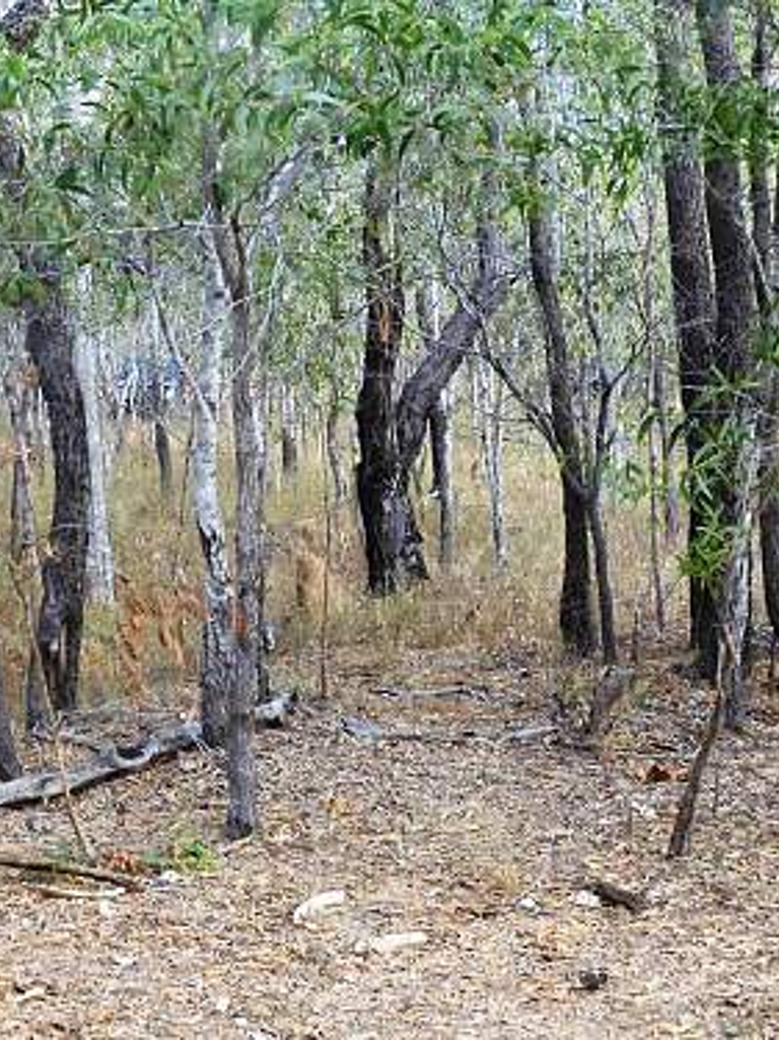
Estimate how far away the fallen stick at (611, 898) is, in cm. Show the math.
Opposite edges: (584, 885), (646, 906)
Actual size ≈ 24.2 cm
Size in pixels = √((646 − 584)² + (906 − 885)²) = 65 px
Focal length ≈ 1580 px
Distance = focal length × actual size / size in pixels = 1580 × 24.2 / 65 = 588.2 cm
